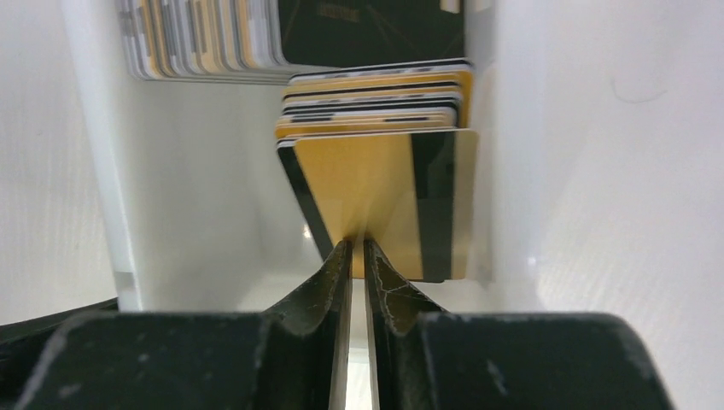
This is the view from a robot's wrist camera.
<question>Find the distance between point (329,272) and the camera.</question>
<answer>About 10.7 cm from the camera.</answer>
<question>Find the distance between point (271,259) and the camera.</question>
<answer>About 18.8 cm from the camera.</answer>
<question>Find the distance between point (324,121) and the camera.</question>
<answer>About 11.0 cm from the camera.</answer>
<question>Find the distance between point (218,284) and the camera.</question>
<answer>About 15.1 cm from the camera.</answer>
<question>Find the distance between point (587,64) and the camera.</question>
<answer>About 14.4 cm from the camera.</answer>
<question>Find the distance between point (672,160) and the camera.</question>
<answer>About 14.6 cm from the camera.</answer>
